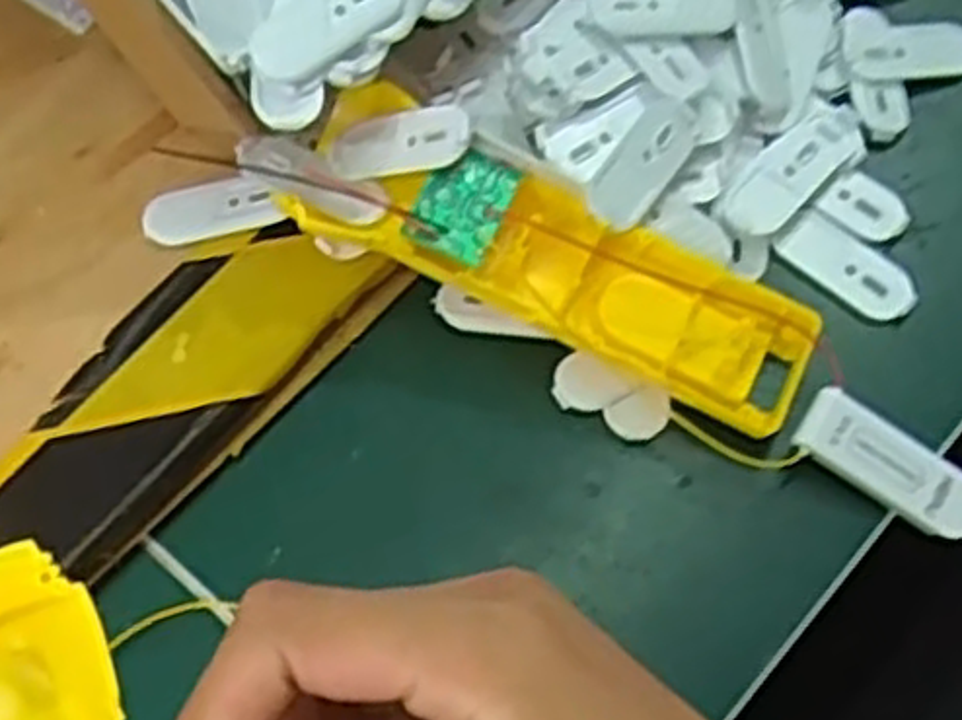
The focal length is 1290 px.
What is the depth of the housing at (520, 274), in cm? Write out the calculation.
Edge pixels: (320, 144), (801, 384)
Real size ≈ 16.1 cm
Size in the image = √((801 - 320)² + (384 - 144)²) = 538 px
Distance from the camera = focal length · real size / size in the image = 1290 · 16.1 / 538 = 38.6 cm
